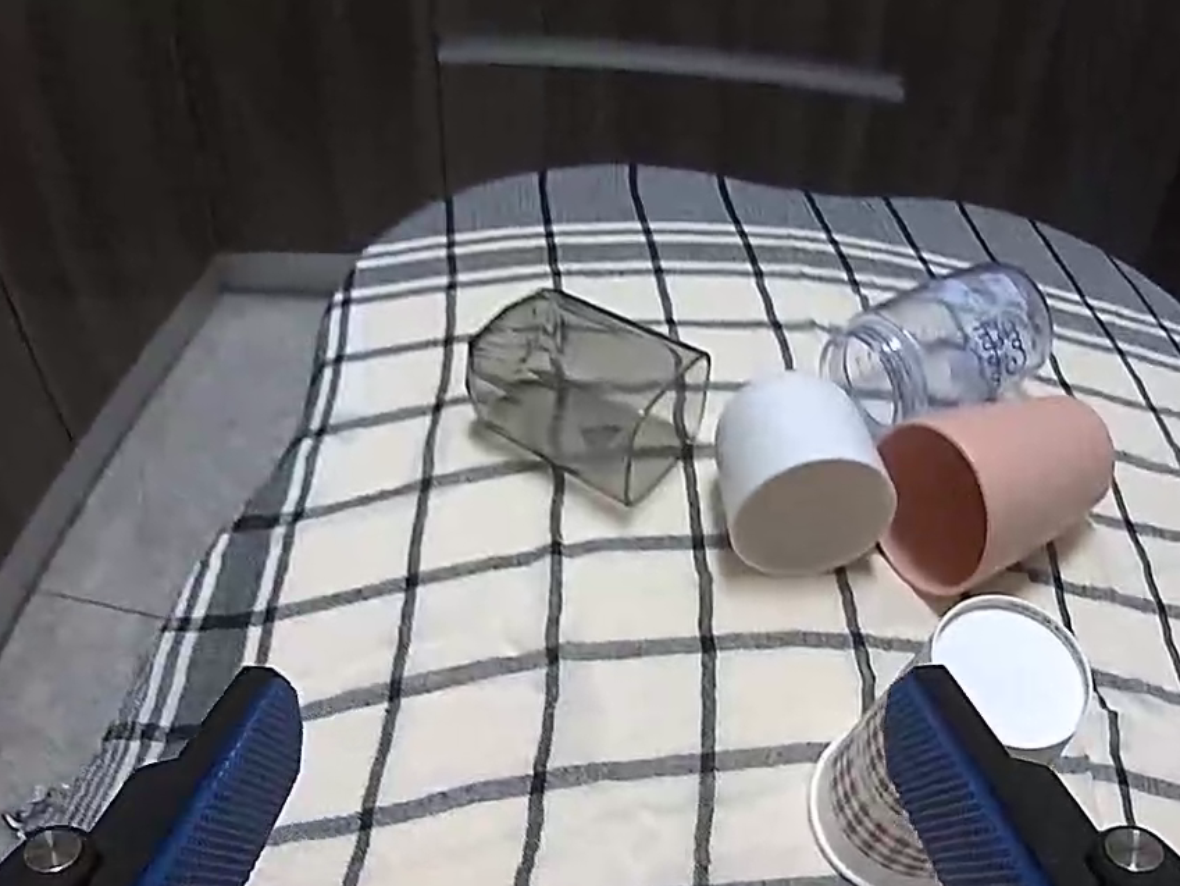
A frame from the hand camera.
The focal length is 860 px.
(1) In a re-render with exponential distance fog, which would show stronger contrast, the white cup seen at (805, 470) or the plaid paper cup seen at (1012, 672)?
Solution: The plaid paper cup.
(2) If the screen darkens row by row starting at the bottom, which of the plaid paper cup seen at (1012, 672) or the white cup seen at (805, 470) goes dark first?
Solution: The plaid paper cup.
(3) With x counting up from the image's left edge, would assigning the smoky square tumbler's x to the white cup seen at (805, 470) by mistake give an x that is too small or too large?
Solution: Too small.
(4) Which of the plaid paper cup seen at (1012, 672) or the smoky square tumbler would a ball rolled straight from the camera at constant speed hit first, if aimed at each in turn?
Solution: The plaid paper cup.
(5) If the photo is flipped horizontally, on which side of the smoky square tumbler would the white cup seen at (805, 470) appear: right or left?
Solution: Left.
